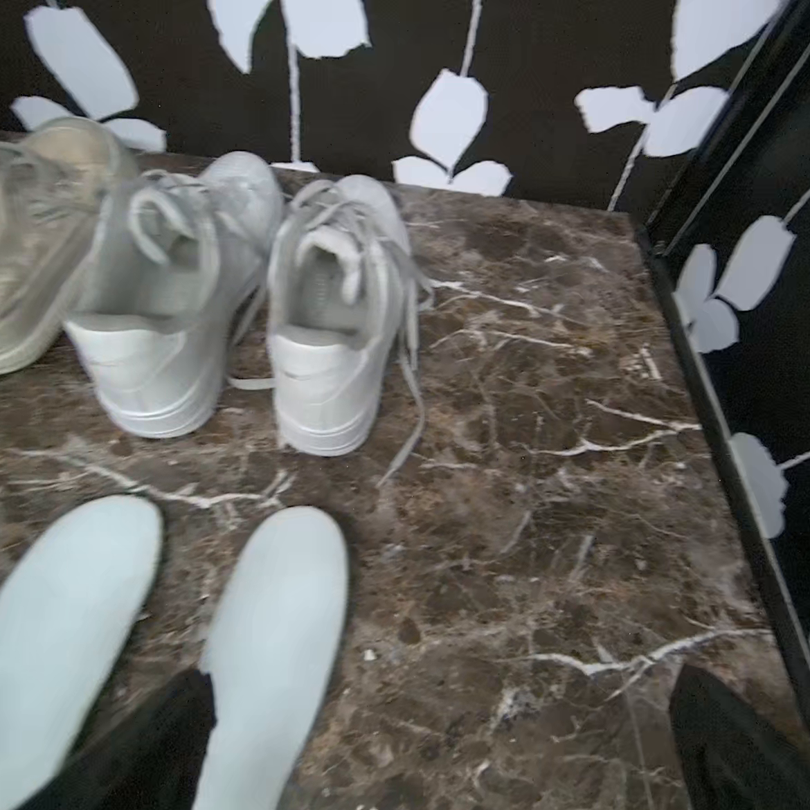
Depth aside, aligning with the white sneaker at 182,244 needs a move of 7 inches to the left and 2 inches up.
In this image, the insole at 39,659 sits on the gripper's left.
Depth-wise, along the approach, the white sneaker at 182,244 lies in front of the fingers by 12 inches.
